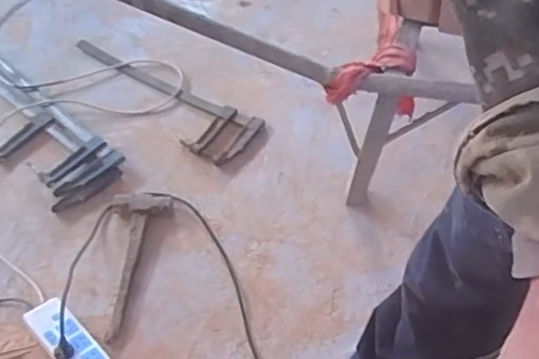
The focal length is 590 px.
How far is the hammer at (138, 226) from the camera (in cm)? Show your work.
Edge pixels: (124, 196), (114, 343)
Actual span across the view ≈ 31.3 cm
Span in the image = √((124 − 114)² + (343 − 196)²) = 147 px
Depth = focal length × actual span / span in the image = 590 × 31.3 / 147 = 125.6 cm
